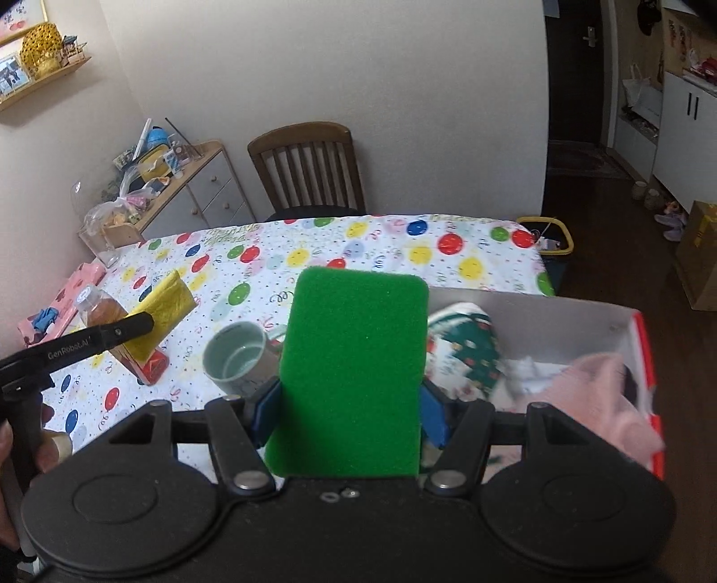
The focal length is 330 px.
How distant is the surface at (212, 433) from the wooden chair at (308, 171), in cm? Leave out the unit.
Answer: 132
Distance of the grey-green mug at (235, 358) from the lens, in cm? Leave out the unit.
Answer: 43
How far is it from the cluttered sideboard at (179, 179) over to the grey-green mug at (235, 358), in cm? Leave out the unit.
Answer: 95
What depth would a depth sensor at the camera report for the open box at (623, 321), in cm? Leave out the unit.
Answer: 26
